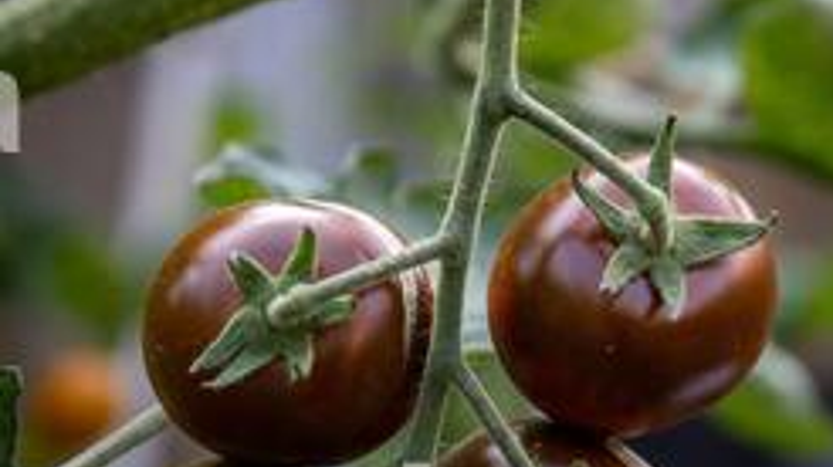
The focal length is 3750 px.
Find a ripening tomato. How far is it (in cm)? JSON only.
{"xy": [631, 323], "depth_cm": 60.9}
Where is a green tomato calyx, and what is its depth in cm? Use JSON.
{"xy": [668, 235], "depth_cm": 60.3}
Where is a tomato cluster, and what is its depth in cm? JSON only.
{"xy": [340, 401], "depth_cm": 60.4}
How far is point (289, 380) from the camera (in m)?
0.60
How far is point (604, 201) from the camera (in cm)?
60.5
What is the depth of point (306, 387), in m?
0.60
